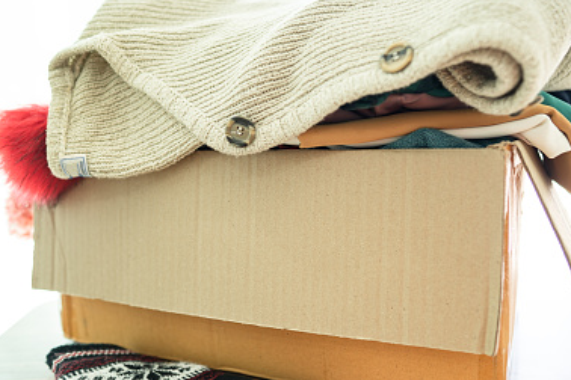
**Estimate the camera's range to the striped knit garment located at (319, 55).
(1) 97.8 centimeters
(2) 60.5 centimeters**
2

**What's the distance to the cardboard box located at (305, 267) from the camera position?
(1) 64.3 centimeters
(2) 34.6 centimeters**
1

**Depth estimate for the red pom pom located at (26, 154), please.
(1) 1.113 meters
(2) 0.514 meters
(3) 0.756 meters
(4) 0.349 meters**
3

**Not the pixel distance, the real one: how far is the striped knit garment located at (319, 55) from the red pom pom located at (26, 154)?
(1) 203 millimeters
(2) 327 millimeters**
2

